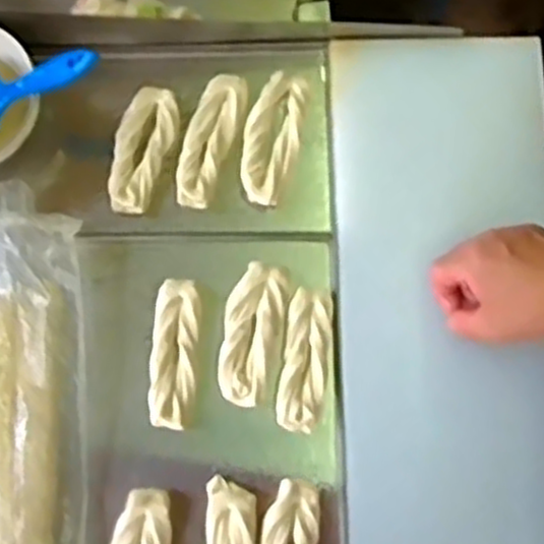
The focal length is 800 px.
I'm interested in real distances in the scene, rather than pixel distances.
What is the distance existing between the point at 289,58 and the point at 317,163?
106 mm

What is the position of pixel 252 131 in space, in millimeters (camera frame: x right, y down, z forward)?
(-17, -124, 712)

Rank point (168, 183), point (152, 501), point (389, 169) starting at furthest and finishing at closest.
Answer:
point (389, 169)
point (168, 183)
point (152, 501)

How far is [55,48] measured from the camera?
2.293 feet

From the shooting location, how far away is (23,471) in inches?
24.63

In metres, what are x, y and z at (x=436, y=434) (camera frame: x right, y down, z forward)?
(0.132, 0.132, 0.670)

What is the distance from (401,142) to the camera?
79.0 centimetres

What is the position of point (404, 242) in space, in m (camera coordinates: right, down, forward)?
(0.136, -0.031, 0.849)

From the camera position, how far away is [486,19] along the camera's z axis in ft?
5.521

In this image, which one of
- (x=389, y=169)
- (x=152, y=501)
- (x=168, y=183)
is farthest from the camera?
(x=389, y=169)

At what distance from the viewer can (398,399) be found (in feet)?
2.200

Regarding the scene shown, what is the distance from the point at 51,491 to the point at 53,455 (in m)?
0.028

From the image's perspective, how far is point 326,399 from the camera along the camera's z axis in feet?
2.140

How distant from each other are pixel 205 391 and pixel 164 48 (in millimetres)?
311

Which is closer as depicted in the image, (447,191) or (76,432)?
(76,432)

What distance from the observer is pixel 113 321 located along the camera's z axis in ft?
2.202

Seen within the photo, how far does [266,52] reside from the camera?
73.5cm

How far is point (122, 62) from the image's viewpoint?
2.427 ft

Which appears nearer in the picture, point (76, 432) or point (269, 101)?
point (76, 432)

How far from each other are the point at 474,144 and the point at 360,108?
0.437 ft

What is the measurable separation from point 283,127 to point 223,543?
35.3cm

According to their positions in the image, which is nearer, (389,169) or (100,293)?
(100,293)

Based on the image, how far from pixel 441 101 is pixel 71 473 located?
1.551ft
